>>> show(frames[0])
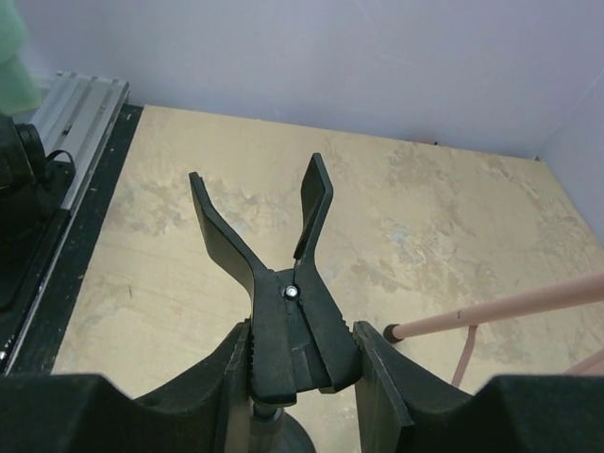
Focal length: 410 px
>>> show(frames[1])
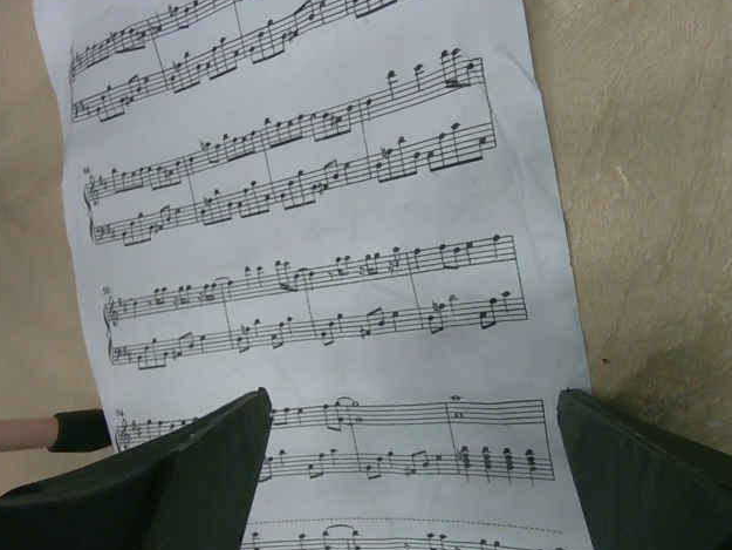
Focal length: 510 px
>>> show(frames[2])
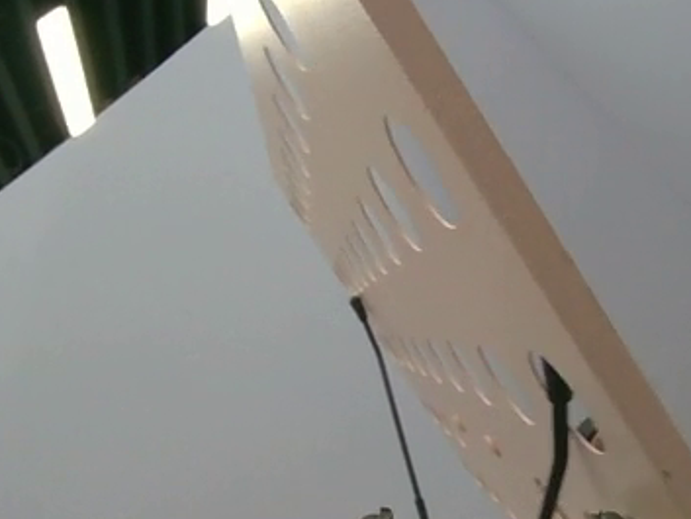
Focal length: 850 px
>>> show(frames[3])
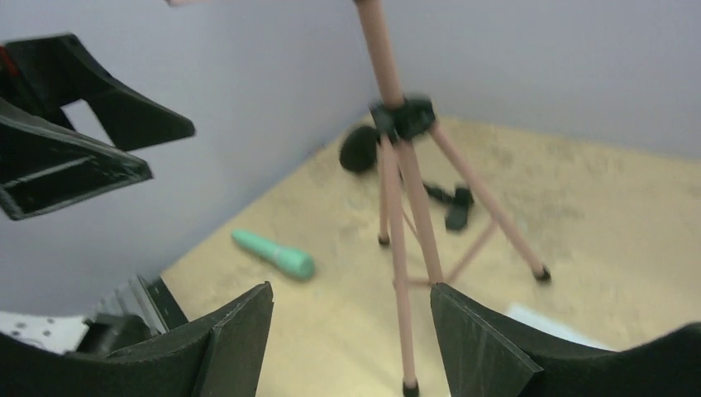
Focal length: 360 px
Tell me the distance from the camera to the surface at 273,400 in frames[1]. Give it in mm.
204
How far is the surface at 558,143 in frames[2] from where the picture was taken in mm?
892
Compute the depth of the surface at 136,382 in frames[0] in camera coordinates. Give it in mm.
357
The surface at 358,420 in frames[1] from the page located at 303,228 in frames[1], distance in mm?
72
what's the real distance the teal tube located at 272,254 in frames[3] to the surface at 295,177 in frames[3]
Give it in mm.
274
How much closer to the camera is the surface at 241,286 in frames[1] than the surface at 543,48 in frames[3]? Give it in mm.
410
